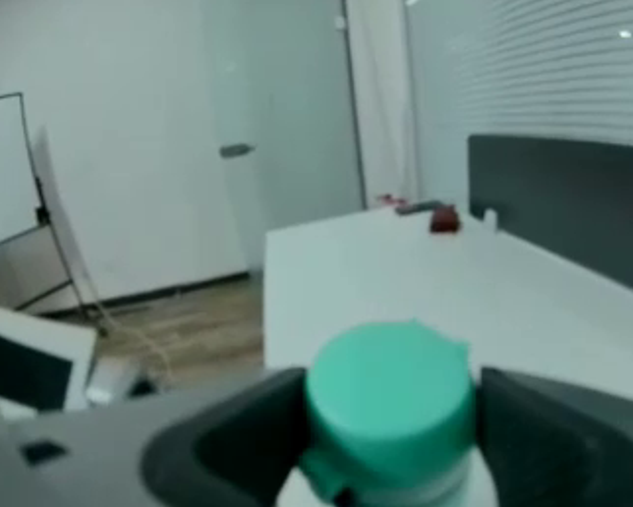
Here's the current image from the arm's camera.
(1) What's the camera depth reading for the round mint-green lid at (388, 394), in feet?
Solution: Roughly 0.3 feet
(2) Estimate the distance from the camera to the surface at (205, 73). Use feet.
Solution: Roughly 6.2 feet
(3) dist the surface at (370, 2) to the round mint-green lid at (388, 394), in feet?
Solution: Roughly 8.2 feet
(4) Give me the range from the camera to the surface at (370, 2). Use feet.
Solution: Roughly 5.6 feet
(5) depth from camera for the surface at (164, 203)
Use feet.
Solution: Roughly 7.2 feet
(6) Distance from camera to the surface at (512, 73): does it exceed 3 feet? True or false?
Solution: False
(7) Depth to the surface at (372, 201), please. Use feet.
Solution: Roughly 8.0 feet
